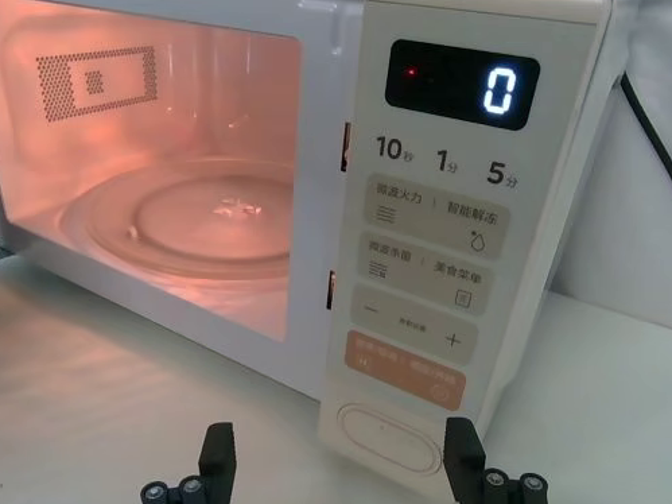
<question>What's the z-distance of point (x=346, y=356) from the camera (m)?</question>
<answer>0.263 m</answer>
<question>What is the true 3D distance from the display located at (x=463, y=86) to the cream button located at (x=391, y=435) (m)?</question>
<answer>0.172 m</answer>
<question>Looking at this photo, what's the depth of the display located at (x=463, y=86) (m)?</question>
<answer>0.189 m</answer>
